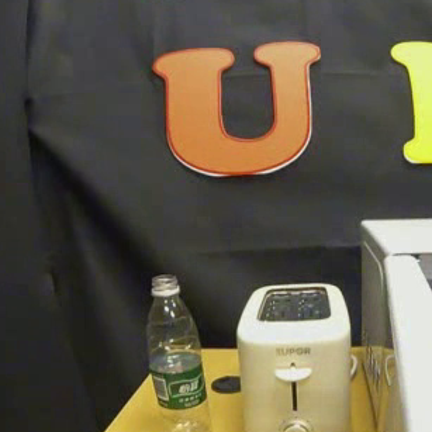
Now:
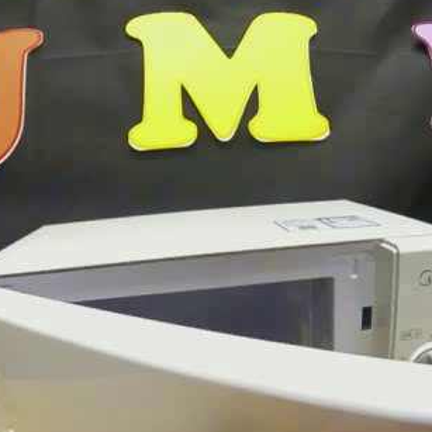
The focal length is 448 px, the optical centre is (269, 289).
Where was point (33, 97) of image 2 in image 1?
[317, 107]
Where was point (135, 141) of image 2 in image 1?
[409, 155]
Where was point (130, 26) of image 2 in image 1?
[394, 51]
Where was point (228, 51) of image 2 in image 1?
out of view
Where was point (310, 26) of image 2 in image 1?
out of view
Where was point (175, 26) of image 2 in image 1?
out of view
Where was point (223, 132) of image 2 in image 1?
out of view
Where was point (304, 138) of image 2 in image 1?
out of view
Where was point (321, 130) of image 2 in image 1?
out of view
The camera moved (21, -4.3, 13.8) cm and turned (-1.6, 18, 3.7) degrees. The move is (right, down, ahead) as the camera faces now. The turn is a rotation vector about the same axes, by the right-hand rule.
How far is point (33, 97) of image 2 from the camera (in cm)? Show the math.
Same point in image 1: (317, 107)
Lens distortion: too large to triangulate
Depth ~ 59.1 cm
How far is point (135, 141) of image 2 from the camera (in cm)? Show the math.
Same point in image 1: (409, 155)
Lens distortion: too large to triangulate
Depth ~ 66.6 cm
